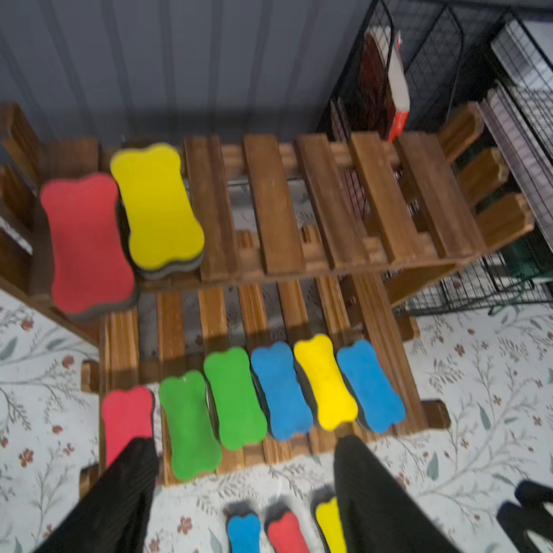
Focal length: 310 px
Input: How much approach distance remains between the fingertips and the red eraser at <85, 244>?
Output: 3.1 in.
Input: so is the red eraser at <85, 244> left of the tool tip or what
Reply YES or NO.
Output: YES
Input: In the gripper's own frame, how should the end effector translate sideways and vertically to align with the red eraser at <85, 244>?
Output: Left by 3.0 in; up by 1.3 in.
